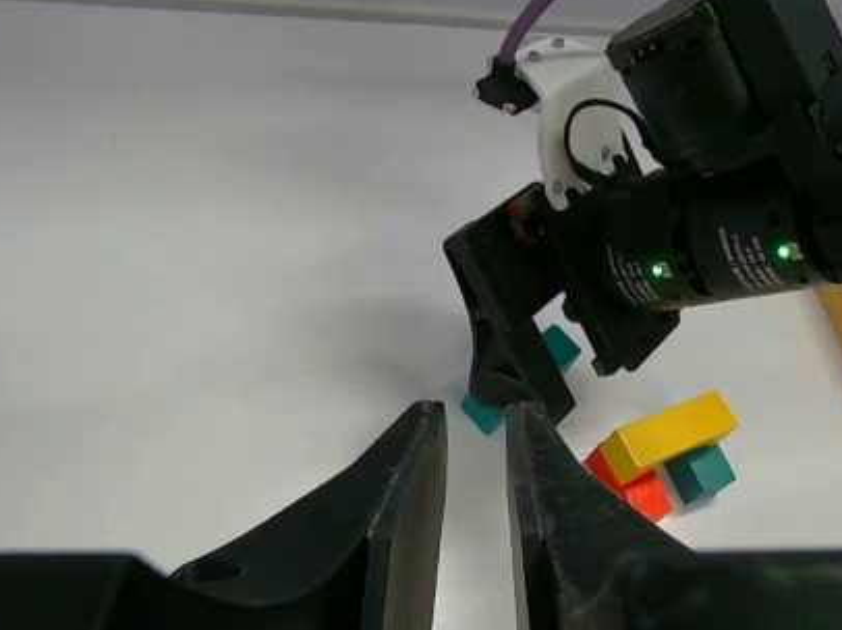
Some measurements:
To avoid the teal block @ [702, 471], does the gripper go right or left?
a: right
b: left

b

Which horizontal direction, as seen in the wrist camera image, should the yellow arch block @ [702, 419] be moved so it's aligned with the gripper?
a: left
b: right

a

